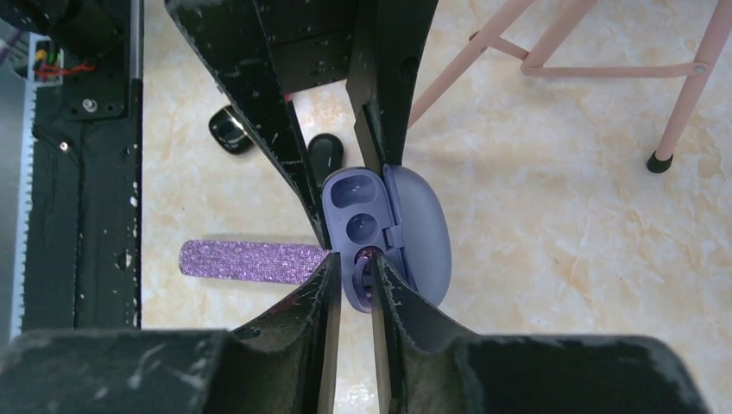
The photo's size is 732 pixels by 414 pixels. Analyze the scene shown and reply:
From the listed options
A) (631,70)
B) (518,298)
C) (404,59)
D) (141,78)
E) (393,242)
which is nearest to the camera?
(404,59)

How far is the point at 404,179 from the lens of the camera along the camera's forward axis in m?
0.149

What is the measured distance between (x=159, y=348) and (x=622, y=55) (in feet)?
1.764

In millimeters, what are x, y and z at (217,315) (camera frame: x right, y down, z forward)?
(-154, 110, 385)

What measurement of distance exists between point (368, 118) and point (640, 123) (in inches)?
16.03

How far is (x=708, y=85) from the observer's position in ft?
1.372

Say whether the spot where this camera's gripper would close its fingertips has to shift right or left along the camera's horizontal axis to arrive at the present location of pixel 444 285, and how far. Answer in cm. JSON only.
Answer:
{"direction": "right", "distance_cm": 3.4}

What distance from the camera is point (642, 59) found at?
1.392 feet

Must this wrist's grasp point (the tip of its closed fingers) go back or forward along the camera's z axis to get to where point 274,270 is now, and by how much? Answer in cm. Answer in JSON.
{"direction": "forward", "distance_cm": 20.7}

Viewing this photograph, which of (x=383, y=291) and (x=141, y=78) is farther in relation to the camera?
(x=141, y=78)

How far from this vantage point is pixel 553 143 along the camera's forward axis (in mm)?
410

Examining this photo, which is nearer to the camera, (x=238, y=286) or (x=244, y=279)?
(x=244, y=279)

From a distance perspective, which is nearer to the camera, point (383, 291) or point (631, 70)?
point (383, 291)

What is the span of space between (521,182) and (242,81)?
35.5 centimetres

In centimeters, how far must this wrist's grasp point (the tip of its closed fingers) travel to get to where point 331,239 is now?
1.4

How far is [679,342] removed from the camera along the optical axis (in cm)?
37.4

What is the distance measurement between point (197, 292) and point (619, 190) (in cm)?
46.4

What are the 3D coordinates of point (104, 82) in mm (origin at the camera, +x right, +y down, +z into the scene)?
(-297, -144, 418)

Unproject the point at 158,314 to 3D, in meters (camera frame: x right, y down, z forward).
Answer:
(-0.217, 0.109, 0.386)

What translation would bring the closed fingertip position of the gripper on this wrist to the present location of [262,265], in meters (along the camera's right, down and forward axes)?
(-0.095, 0.033, 0.208)

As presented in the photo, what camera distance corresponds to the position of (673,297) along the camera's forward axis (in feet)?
1.251

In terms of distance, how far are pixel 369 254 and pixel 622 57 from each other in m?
0.446

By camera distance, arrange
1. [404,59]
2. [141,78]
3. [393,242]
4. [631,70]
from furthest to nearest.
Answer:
[141,78], [631,70], [393,242], [404,59]

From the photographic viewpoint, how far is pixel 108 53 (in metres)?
0.422

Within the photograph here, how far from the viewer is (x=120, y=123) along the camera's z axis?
418mm

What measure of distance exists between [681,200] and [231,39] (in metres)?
0.480

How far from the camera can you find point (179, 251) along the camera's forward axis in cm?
39.6
